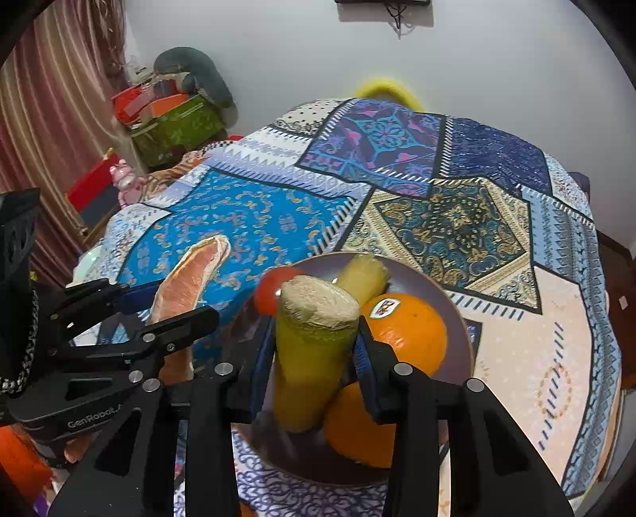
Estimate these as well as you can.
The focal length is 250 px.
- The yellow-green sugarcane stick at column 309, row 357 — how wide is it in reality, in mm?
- The physical width of the yellow-green sugarcane stick at column 309, row 357 comes out to 31 millimeters.
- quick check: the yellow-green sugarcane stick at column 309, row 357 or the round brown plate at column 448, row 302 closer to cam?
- In the depth comparison of the yellow-green sugarcane stick at column 309, row 357 and the round brown plate at column 448, row 302, the closer one is the yellow-green sugarcane stick.
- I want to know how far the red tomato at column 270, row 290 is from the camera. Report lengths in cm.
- The red tomato at column 270, row 290 sits 18.0 centimeters from the camera.
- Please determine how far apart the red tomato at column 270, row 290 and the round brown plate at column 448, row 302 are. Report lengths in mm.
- The round brown plate at column 448, row 302 lies at a distance from the red tomato at column 270, row 290 of about 145 millimeters.
